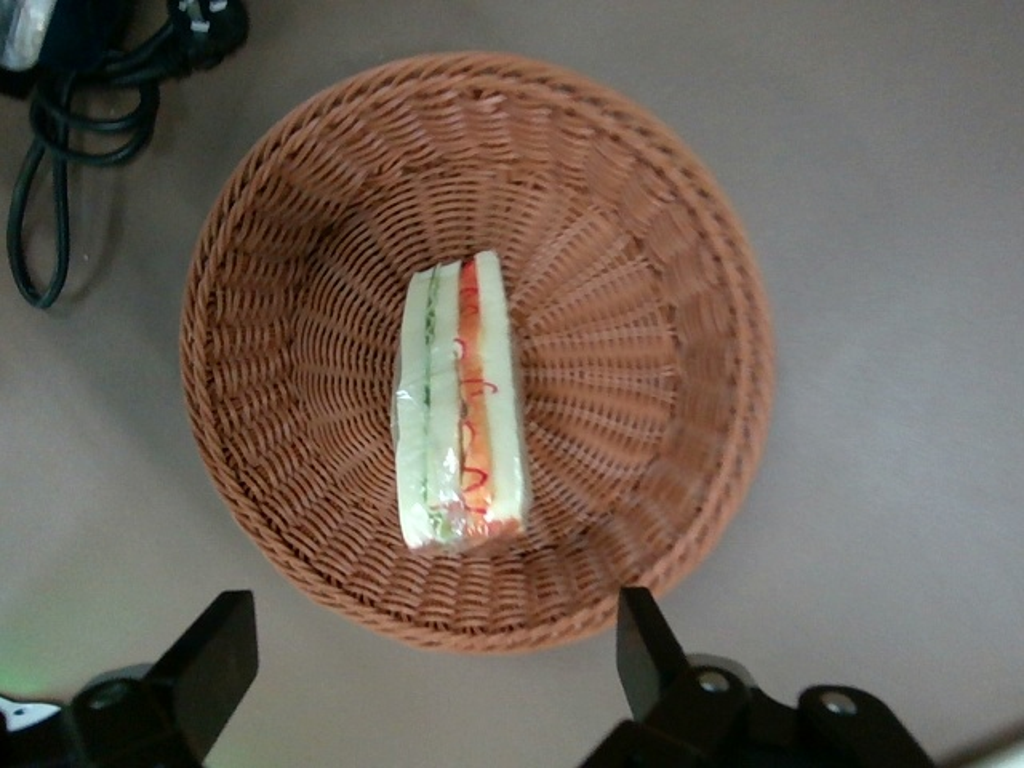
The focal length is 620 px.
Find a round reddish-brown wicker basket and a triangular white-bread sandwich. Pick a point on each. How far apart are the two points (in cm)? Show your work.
Round reddish-brown wicker basket: at (672, 239), depth ≈ 29.3 cm
Triangular white-bread sandwich: at (460, 404), depth ≈ 25.6 cm
Difference across the image ≈ 12.4 cm
Depth difference = 29.3 - 25.6 = 3.7 cm
Distance = √(difference across the image² + depth difference²) = √(12.4² + 3.7²) = 12.9 cm
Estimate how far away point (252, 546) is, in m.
0.404
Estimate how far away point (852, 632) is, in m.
0.341
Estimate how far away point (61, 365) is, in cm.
40.6
